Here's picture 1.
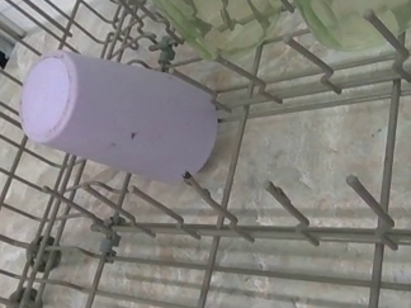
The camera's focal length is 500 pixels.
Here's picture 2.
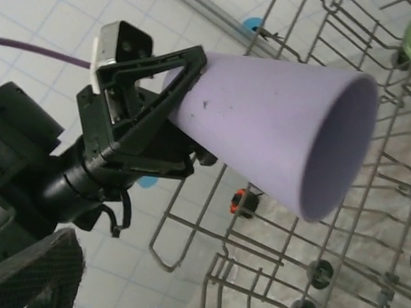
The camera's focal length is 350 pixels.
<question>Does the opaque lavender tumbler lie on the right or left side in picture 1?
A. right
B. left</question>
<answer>B. left</answer>
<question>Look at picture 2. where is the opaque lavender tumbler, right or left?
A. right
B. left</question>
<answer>A. right</answer>
